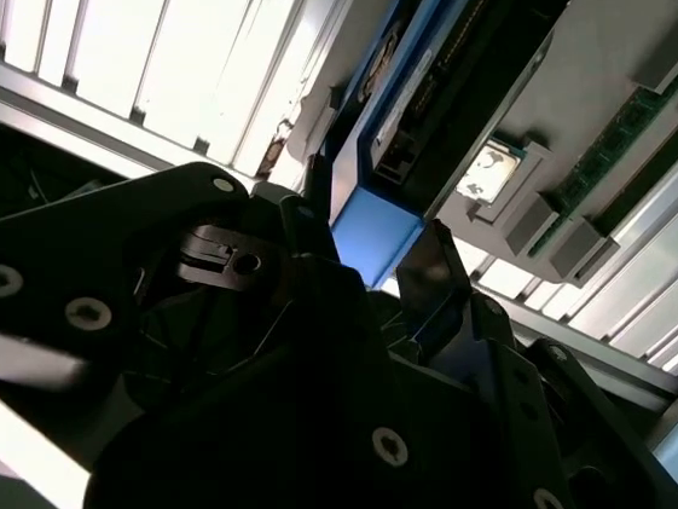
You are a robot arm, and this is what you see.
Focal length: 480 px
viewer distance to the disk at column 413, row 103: 119 millimetres
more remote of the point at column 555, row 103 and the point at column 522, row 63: the point at column 555, row 103
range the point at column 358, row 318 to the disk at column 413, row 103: 61 millimetres
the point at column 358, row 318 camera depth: 86 millimetres
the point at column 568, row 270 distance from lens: 293 millimetres
